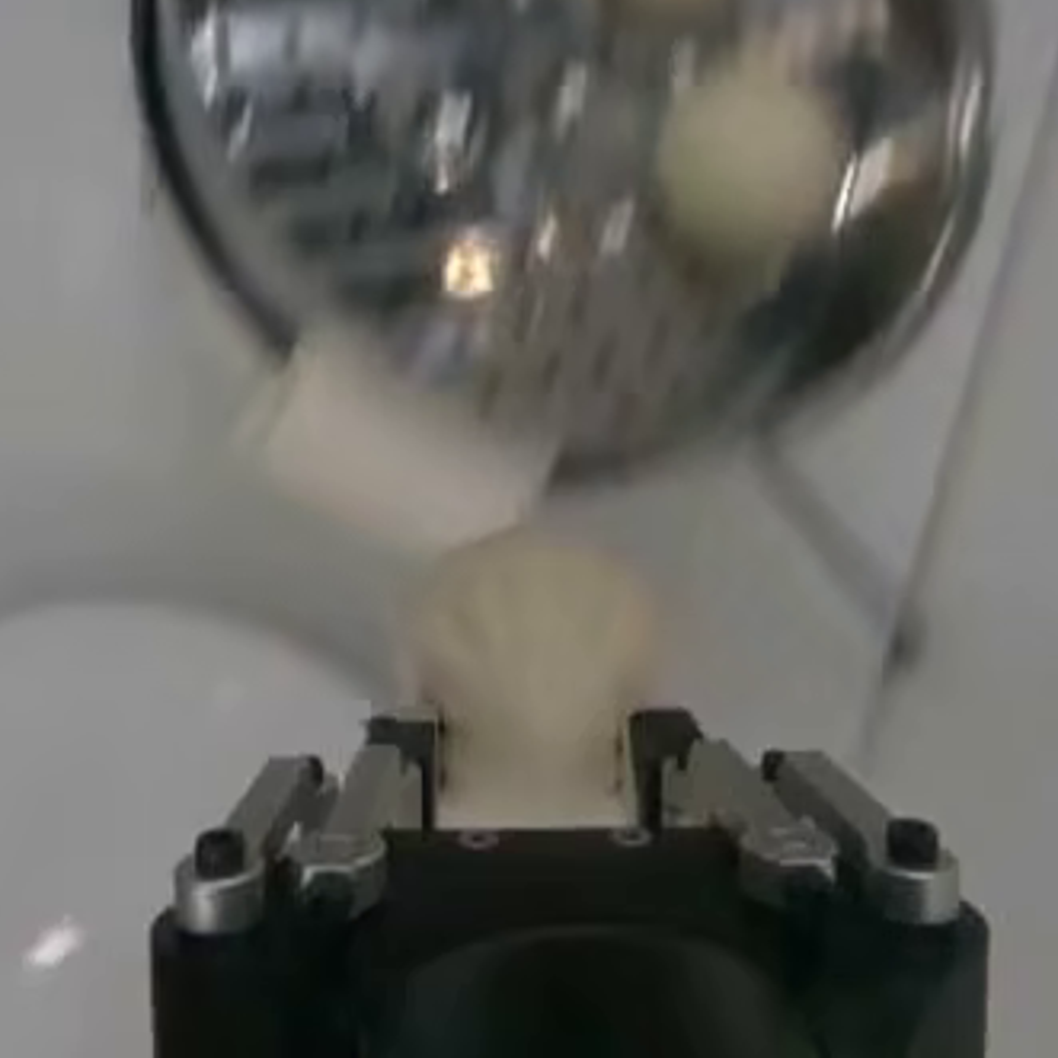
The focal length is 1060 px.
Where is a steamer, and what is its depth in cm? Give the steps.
Position in the image: (381, 142)
Edge pixels: (167, 183), (982, 183)
Span in pixels = 982 - 167 = 815 px
Real span ≈ 28.2 cm
Depth = focal length · real span / span in pixels = 1060 · 28.2 / 815 = 36.7 cm
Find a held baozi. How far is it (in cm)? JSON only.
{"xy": [529, 647], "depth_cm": 24.0}
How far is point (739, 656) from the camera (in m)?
0.572
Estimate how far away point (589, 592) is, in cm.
24.4
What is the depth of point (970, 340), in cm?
65.1
